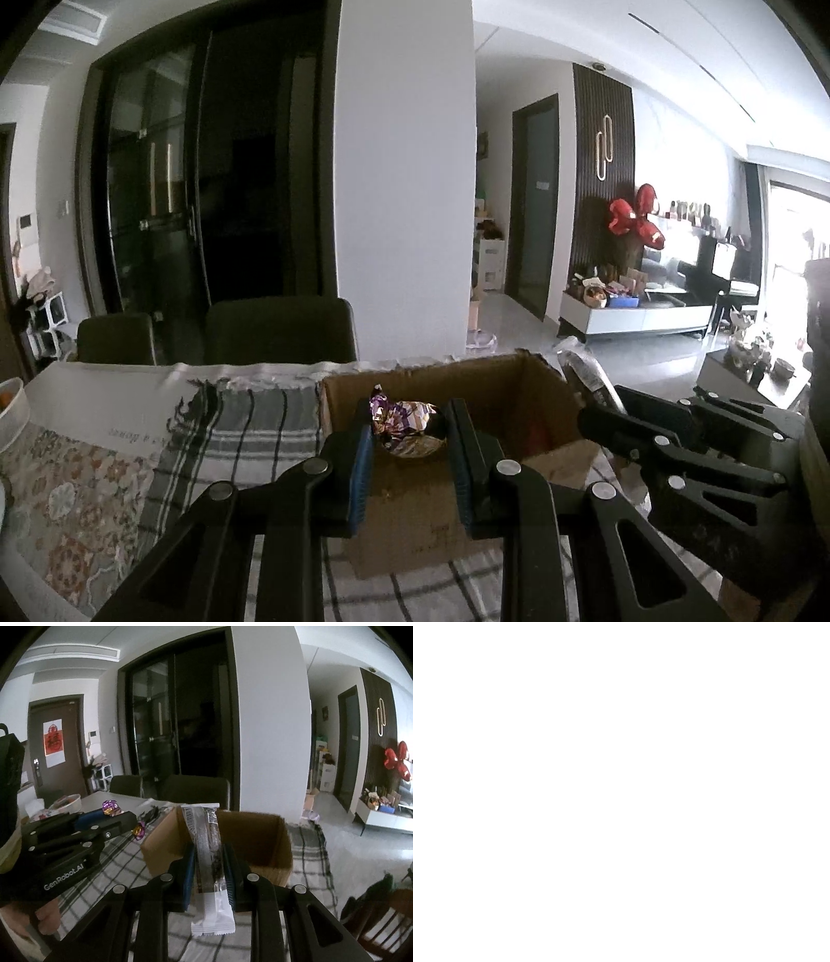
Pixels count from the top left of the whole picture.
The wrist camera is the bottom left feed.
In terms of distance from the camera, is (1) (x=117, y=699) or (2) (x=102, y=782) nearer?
(1) (x=117, y=699)

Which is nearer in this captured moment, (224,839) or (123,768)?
(224,839)

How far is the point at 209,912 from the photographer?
0.318ft

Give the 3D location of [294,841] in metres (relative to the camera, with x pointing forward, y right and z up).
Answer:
(0.441, 0.269, -0.117)

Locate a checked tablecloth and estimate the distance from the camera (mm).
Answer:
[310, 858], 361 mm

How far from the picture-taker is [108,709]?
5.325ft

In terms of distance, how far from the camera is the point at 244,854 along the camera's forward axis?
13.99 inches

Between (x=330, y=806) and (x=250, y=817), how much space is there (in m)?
2.691

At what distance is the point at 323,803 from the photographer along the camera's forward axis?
2270mm

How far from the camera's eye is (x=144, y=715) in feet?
5.269

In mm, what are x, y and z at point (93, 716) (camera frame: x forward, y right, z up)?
(1668, -1761, 1330)

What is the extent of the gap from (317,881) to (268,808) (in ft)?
3.749

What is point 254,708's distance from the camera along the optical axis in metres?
1.080

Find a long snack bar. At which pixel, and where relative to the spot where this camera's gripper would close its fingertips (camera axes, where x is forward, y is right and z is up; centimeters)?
(207, 853), offset (-1.3, -0.2, -0.1)

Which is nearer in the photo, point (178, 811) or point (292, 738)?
point (178, 811)

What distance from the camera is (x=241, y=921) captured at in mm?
237

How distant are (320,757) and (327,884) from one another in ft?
11.637

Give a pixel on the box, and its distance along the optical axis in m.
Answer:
[268,851], 0.333 m

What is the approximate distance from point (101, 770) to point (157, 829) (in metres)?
2.158

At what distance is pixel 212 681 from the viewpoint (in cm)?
124.8
